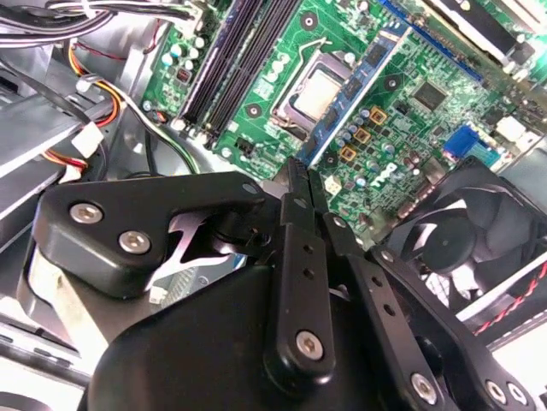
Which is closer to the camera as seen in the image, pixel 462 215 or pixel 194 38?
pixel 462 215

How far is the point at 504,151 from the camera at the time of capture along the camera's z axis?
0.242m

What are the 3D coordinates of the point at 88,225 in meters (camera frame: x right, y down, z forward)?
(-0.040, 0.005, 0.073)

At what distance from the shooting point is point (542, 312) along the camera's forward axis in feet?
0.508

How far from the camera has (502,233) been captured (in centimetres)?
18.0

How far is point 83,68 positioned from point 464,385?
28.0 cm

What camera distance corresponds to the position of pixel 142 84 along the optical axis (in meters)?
0.269

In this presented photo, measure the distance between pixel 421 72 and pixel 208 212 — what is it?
8.43 inches

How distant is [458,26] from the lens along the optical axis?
0.545 feet

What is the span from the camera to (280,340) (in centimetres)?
6.3

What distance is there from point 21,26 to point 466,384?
249mm

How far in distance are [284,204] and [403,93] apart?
18.1cm

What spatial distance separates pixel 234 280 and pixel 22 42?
7.82 inches

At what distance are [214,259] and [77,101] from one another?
19.4 centimetres

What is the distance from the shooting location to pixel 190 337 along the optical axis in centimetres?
6.3

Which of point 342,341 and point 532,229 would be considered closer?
point 342,341

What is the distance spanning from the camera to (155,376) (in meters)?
0.054

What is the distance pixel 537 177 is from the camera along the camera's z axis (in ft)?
0.686

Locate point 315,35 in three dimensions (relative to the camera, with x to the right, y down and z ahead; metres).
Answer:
(0.030, -0.117, 0.236)

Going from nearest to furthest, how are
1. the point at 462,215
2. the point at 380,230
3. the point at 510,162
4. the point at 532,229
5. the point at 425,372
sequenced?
the point at 425,372 < the point at 532,229 < the point at 462,215 < the point at 510,162 < the point at 380,230

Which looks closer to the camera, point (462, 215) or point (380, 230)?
point (462, 215)

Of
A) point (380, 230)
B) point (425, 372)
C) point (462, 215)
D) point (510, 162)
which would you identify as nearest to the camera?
point (425, 372)

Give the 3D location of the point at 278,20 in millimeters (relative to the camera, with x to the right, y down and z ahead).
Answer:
(4, -124, 231)
